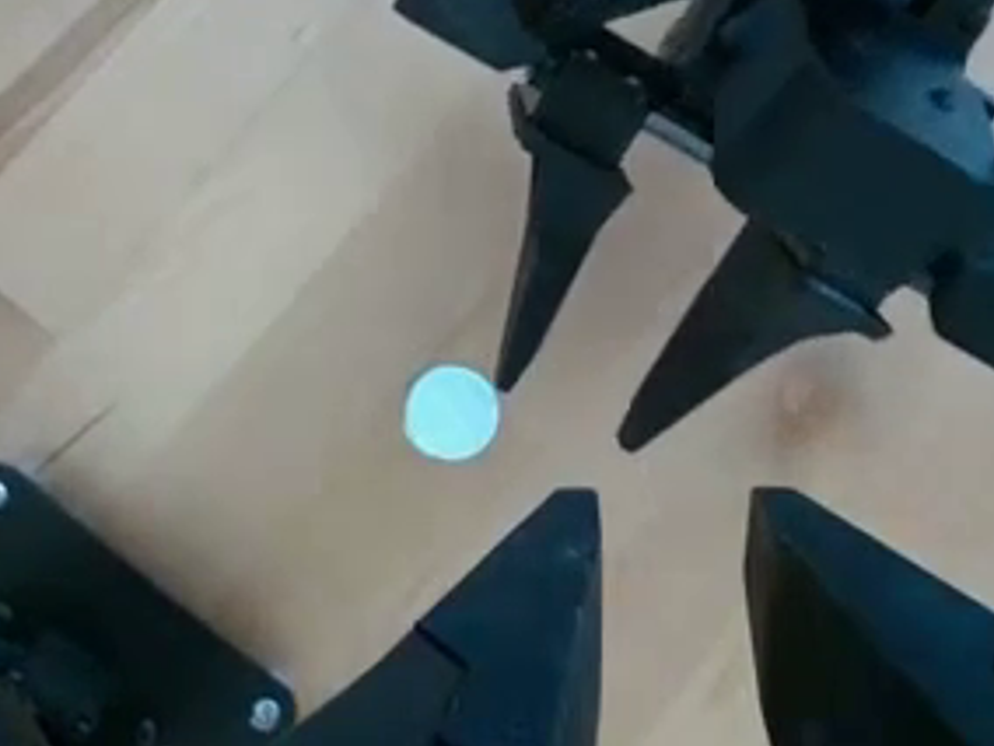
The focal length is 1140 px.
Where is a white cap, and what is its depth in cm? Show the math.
Pixel: (446, 415)
Opposite edges: (451, 365), (451, 460)
Size in the image = 460 - 365 = 95 px
Real size ≈ 3.2 cm
Depth = focal length · real size / size in the image = 1140 · 3.2 / 95 = 38.4 cm
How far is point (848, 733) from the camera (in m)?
0.070
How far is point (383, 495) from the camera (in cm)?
37.8
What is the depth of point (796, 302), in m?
0.284
